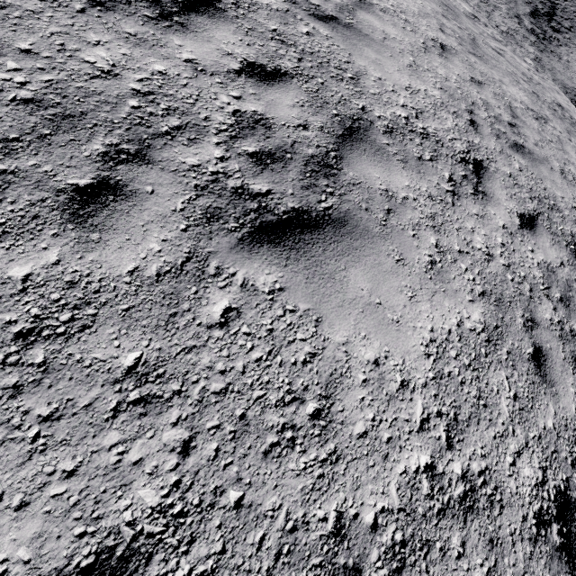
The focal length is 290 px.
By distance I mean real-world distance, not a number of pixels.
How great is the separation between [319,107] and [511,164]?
3.81 meters

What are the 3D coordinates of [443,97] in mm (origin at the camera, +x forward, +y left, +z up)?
(4867, -2624, 3217)

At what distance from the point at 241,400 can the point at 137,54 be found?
116 inches

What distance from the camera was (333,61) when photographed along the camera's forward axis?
377 cm

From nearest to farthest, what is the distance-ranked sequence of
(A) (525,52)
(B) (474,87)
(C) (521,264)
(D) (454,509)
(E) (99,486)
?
1. (E) (99,486)
2. (D) (454,509)
3. (C) (521,264)
4. (B) (474,87)
5. (A) (525,52)

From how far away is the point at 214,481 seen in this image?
147cm

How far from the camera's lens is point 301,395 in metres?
1.83

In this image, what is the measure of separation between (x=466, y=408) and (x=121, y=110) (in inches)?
139

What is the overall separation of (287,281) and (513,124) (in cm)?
706

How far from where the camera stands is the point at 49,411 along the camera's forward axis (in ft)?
4.39

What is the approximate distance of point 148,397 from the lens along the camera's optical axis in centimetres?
151

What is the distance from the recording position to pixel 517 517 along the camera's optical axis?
2.06 metres

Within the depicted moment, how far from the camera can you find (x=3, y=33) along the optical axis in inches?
80.9

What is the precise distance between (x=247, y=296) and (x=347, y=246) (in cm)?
107

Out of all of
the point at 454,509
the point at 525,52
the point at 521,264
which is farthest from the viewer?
the point at 525,52

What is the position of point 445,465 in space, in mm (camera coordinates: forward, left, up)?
(2008, -1095, -1239)

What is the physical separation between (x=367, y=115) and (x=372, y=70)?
1178 millimetres

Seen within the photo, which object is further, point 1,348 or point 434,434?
point 434,434

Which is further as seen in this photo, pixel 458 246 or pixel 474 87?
pixel 474 87

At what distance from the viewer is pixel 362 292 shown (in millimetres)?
2377

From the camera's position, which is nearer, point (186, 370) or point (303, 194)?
point (186, 370)

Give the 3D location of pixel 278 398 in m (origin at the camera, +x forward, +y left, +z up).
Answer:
(1.77, 0.06, -0.68)

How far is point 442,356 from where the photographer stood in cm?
242
